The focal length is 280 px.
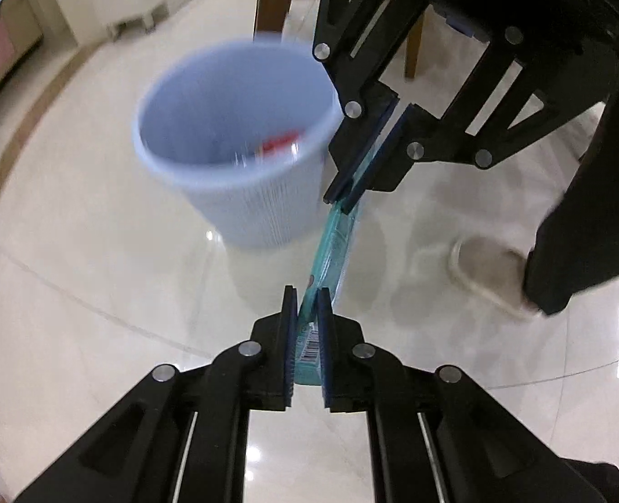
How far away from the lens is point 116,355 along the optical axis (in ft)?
1.390

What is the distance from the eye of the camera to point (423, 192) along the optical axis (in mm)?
537

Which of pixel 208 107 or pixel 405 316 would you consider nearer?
pixel 208 107

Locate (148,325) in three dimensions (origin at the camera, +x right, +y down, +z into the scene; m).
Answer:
(-0.298, 0.143, 0.448)

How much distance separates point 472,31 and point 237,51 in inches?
10.71

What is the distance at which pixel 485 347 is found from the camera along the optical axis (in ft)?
1.451

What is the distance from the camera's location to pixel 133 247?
0.495 m

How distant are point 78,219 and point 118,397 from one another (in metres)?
0.427

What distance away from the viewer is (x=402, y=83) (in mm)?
598

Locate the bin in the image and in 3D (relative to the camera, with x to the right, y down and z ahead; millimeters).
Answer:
[238,137], at (-100, -158, 359)

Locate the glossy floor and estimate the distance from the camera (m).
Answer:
(79,265), 0.476 m

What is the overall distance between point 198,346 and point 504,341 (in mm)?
584

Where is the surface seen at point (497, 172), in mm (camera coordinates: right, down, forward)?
(462, -183, 553)

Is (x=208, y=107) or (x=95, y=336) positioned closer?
(x=208, y=107)

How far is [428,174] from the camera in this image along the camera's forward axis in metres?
0.554

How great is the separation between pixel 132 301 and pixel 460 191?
2.339ft

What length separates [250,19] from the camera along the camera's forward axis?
80.0cm

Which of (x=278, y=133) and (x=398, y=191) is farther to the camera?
(x=398, y=191)

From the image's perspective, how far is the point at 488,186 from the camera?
540 millimetres
